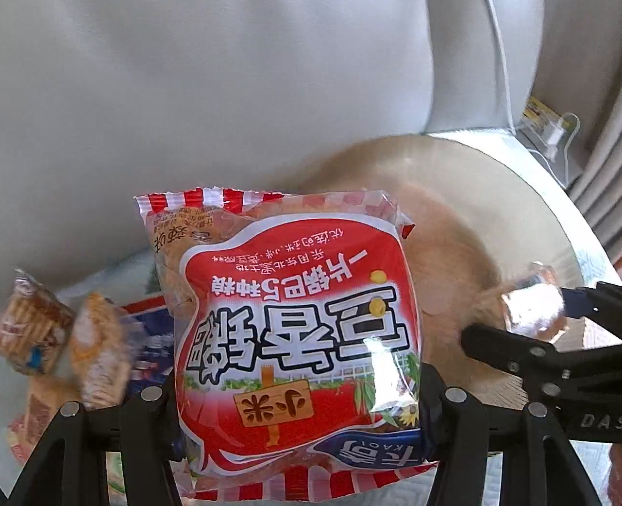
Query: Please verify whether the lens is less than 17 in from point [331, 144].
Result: Yes.
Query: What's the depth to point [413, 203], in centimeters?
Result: 24.2 cm.
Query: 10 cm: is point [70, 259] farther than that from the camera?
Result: Yes.
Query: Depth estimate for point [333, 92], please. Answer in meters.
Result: 0.232 m.
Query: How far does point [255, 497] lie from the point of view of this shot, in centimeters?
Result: 6.4 cm.
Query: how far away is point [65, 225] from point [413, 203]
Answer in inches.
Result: 11.2 in.
